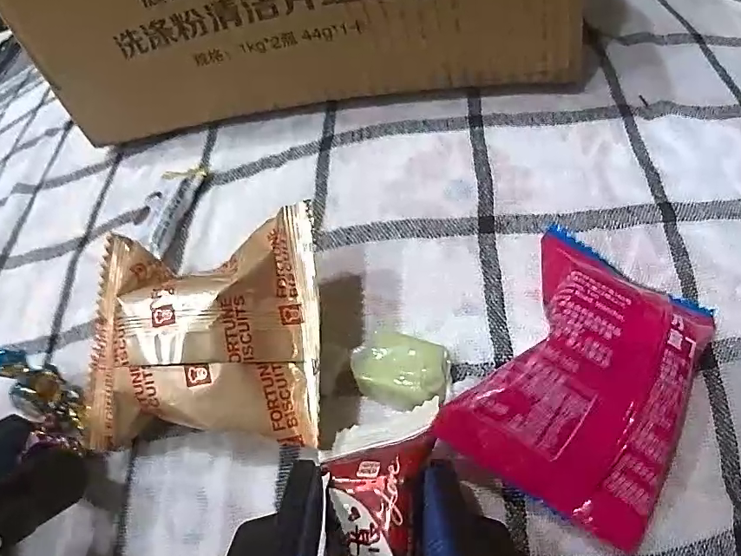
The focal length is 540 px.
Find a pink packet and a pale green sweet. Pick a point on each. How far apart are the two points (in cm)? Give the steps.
Pink packet: at (580, 402), depth ≈ 11.1 cm
Pale green sweet: at (398, 372), depth ≈ 14.1 cm
Difference across the image ≈ 3.9 cm
Depth difference = 14.1 − 11.1 = 3.0 cm
Total distance = √(difference across the image² + depth difference²) = √(3.9² + 3.0²) = 4.9 cm
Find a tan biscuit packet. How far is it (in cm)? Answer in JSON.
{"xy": [207, 350], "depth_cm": 13.1}
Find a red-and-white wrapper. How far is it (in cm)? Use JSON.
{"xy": [368, 515], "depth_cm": 10.8}
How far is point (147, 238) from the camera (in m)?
0.192
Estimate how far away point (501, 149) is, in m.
0.183
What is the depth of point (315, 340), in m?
0.138
